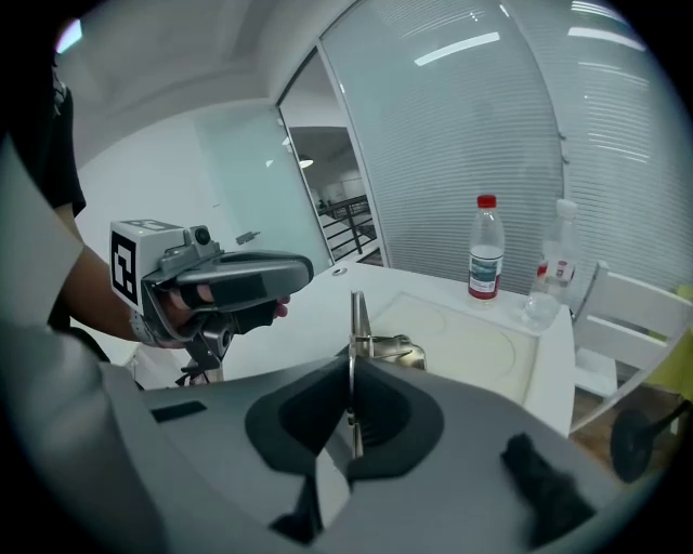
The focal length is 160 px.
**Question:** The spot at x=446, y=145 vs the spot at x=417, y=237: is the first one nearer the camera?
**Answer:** Yes.

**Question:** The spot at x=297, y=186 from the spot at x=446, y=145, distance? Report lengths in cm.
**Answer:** It's about 150.1 centimeters.

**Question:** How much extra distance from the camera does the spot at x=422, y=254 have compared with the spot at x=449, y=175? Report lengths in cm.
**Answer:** It's 37.6 centimeters deeper.

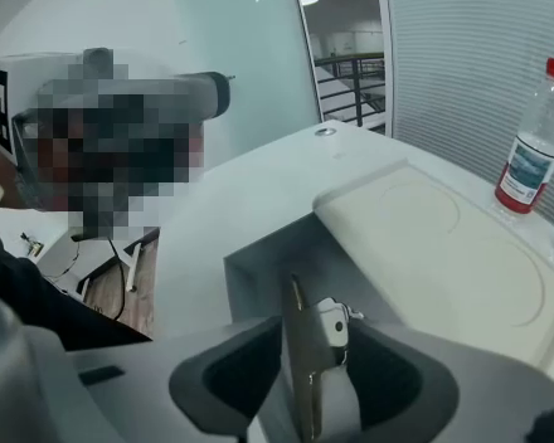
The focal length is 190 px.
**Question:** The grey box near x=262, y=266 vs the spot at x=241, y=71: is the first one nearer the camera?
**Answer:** Yes.

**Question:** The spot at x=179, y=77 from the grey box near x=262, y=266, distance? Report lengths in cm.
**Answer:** It's about 21.5 centimeters.

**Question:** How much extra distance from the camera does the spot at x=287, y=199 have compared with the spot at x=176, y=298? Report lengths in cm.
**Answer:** It's 9.0 centimeters deeper.

